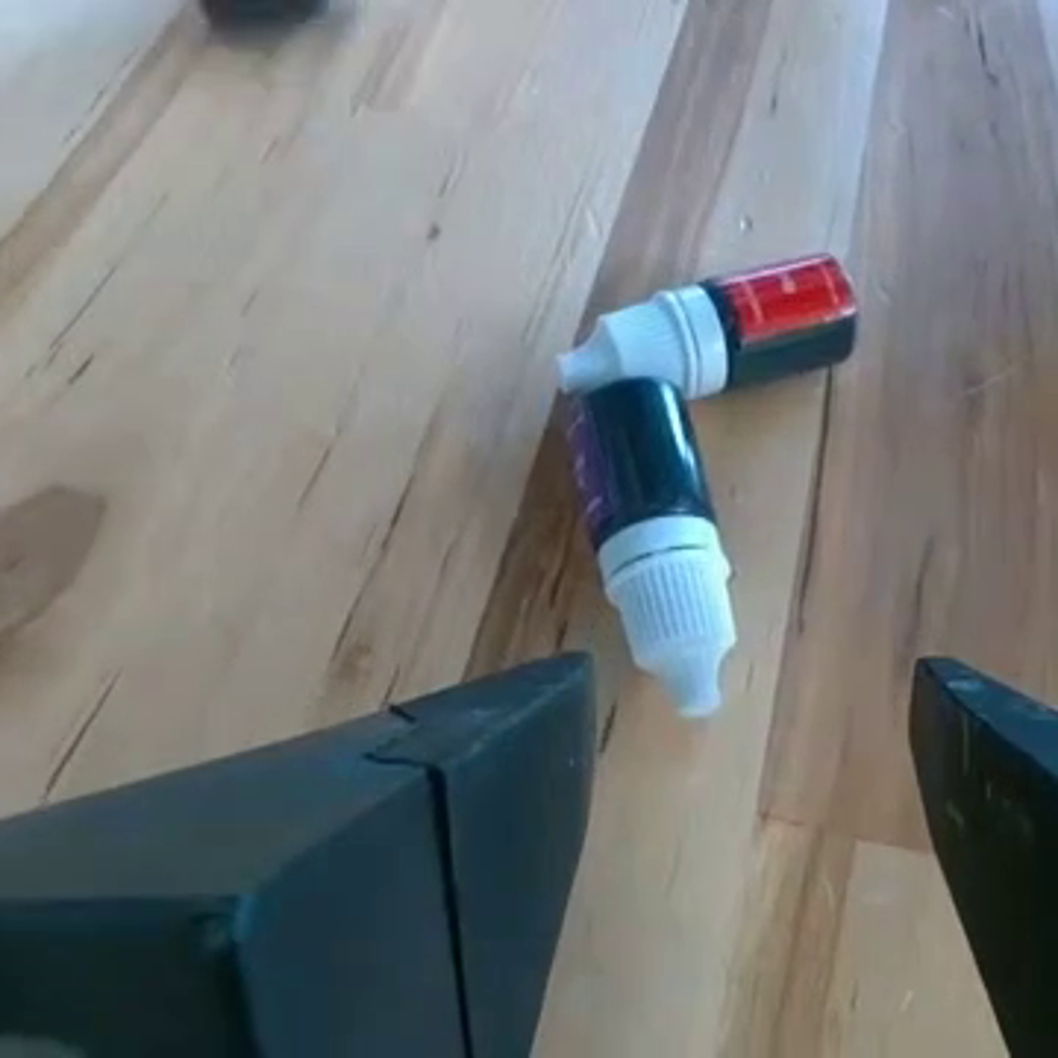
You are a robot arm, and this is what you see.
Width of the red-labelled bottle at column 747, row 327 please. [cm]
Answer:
1.7cm
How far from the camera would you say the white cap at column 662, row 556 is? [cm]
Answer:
12.9cm
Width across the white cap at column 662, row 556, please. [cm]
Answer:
1.4cm
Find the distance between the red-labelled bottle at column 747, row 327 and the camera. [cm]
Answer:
15.0cm
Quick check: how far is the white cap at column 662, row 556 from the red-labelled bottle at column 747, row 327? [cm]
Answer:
4.3cm
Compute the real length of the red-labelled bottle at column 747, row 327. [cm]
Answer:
4.9cm
